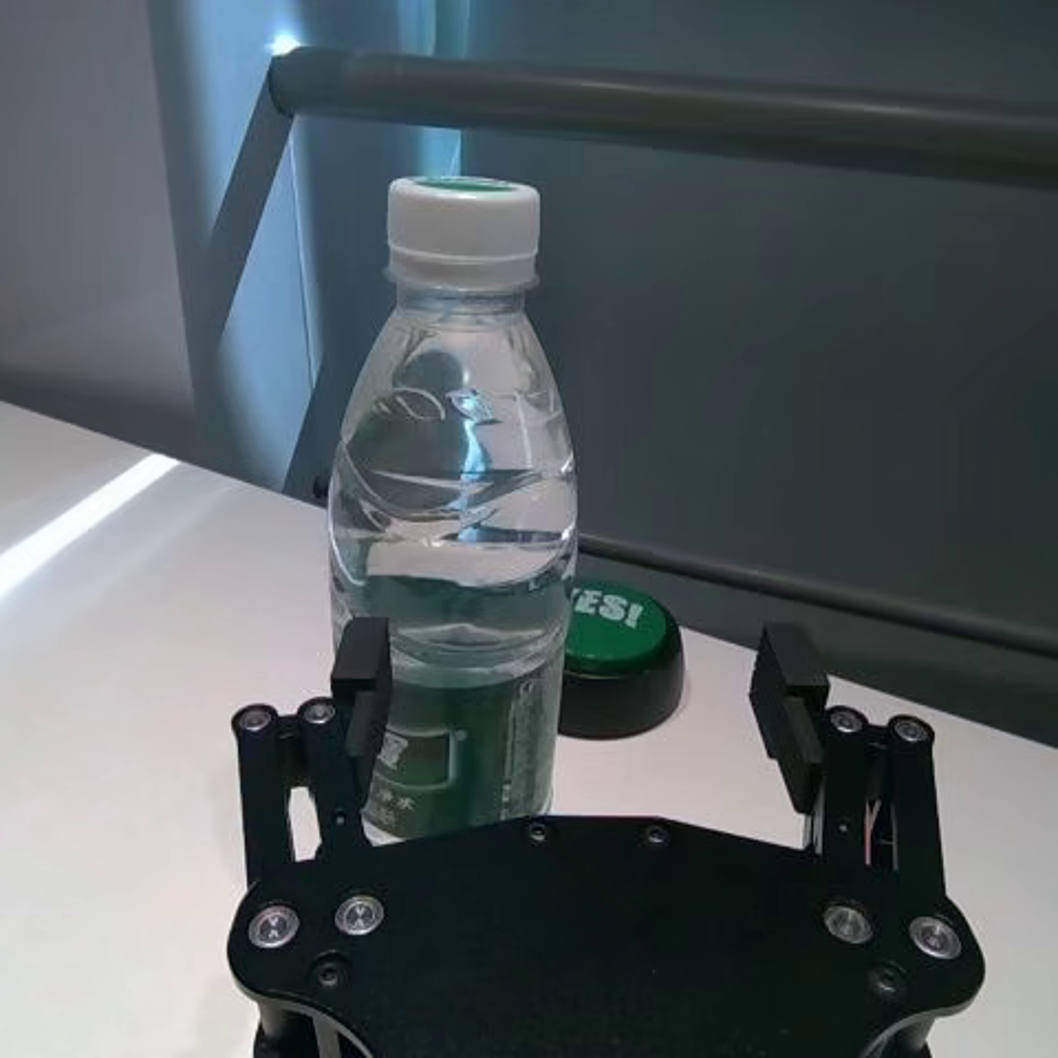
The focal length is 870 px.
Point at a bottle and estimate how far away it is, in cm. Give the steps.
Position in the image: (450, 508)
Edges: (329, 509), (574, 509)
Size in pixels = 574 - 329 = 245 px
True size ~ 5.6 cm
Depth = focal length * true size / size in pixels = 870 * 5.6 / 245 = 19.9 cm
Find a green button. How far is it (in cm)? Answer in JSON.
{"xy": [616, 622], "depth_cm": 37.6}
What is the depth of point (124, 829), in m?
0.309
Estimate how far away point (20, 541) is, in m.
0.478
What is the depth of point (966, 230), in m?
0.751
